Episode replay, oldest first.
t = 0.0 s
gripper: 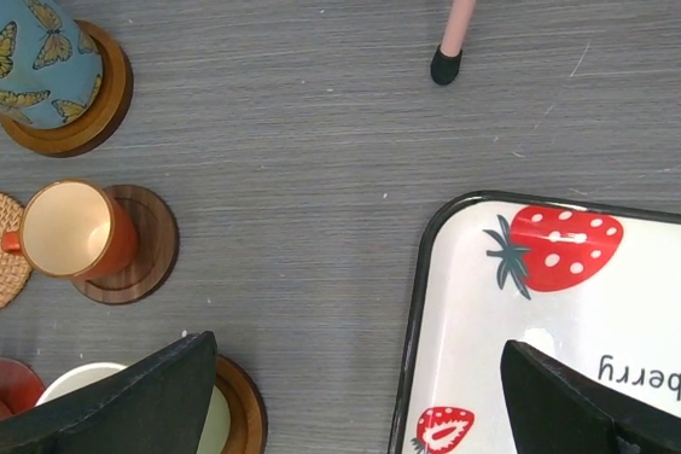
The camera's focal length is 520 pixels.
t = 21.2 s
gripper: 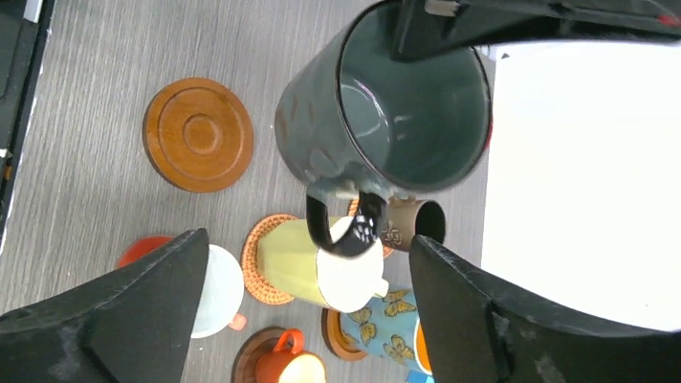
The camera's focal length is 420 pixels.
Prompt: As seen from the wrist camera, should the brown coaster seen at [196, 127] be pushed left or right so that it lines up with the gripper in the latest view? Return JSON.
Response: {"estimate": "right"}

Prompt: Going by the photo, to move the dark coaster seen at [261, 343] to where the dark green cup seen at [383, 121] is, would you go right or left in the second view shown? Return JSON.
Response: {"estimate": "right"}

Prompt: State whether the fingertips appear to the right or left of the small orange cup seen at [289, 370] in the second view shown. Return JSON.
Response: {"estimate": "right"}

